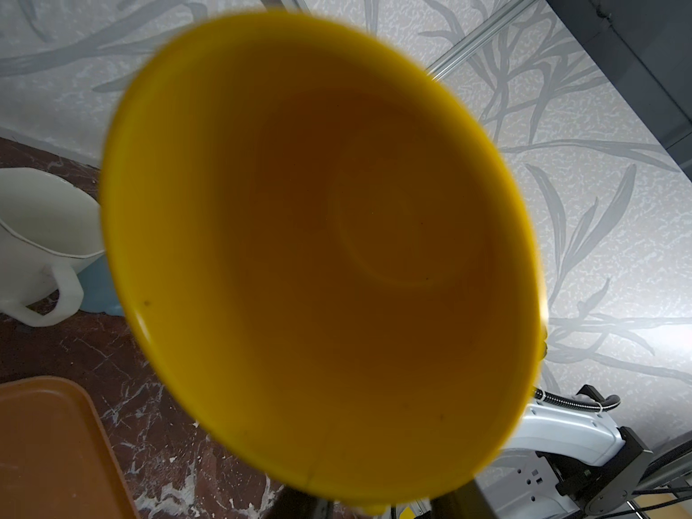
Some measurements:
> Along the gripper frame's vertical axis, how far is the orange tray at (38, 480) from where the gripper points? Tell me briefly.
It's 6.4 inches down in the gripper's frame.
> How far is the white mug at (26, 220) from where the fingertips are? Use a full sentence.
Measured from the fingertips, the white mug at (26, 220) is 14.9 inches away.
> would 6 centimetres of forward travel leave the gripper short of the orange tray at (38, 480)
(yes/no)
yes
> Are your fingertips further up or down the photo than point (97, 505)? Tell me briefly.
The fingertips are further up in the photo.
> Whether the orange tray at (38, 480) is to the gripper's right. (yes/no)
no
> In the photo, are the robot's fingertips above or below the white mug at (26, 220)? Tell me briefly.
In the photo, the robot's fingertips are below the white mug at (26, 220).
